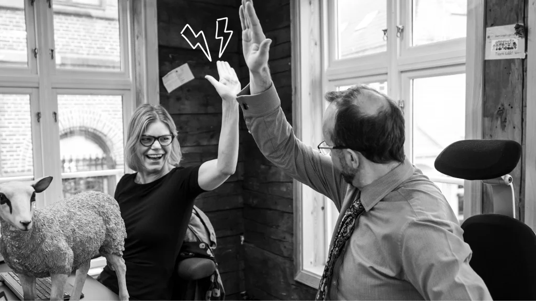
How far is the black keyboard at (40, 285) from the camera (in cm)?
124.1
